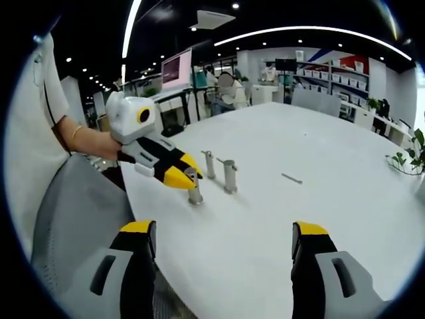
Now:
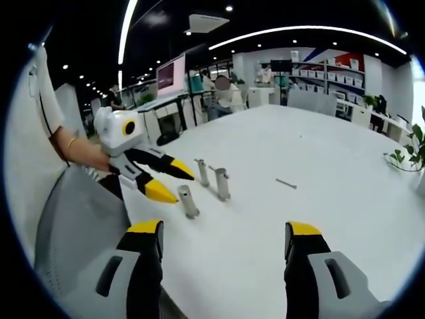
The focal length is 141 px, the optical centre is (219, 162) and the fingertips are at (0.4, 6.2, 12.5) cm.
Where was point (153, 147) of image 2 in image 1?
[163, 138]
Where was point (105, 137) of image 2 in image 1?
[117, 123]
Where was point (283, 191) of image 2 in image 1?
[289, 186]
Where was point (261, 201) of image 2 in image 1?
[267, 194]
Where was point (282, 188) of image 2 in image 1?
[288, 183]
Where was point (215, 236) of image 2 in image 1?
[221, 227]
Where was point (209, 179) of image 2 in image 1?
[216, 171]
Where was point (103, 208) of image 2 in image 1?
[105, 199]
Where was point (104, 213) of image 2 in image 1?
[106, 204]
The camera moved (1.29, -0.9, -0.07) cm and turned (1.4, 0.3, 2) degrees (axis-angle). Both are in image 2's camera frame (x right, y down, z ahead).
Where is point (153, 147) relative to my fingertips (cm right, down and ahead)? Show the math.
Match in image 1: (163, 138)
Lens distortion: small
Without the rotation = (163, 138) rotated by (-1.4, -0.3, -2) degrees = (162, 143)
Parallax in x = 162 − 153 = 9 px, too small to triangulate
Depth by eye ≈ 24.0 cm
Right of the camera ≈ -12.2 cm
Down from the camera ≈ -2.6 cm
Offset = (right, down, depth) − fingertips = (-12.2, -2.6, 24.0) − (0.4, 6.2, 12.5) = (-12.6, -8.8, 11.5) cm
If I closed now, would that point be between the fingertips? no
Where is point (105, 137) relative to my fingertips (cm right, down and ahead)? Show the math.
Match in image 1: (117, 123)
Lens distortion: large, but it has little effect on this depth
Without the rotation = (117, 123) rotated by (-1.4, -0.3, -2) degrees = (115, 130)
Parallax in x = 115 − 105 = 10 px
Pixels from centre = 115 − 219 = -104 px
Depth = (focal length × move right − pixels from centre × move ahead) / parallax = (141 × 1.29 − (-104) × (-0.07)) / 10 = (181.89 − 7.28) / 10 = 174.61 / 10 = 17.5 cm
Right of the camera ≈ -19.0 cm
Down from the camera ≈ -4.1 cm
Offset = (right, down, depth) − fingertips = (-19.0, -4.1, 17.5) − (0.4, 6.2, 12.5) = (-19.4, -10.3, 5.0) cm
If I closed now, would that point be between the fingertips? no
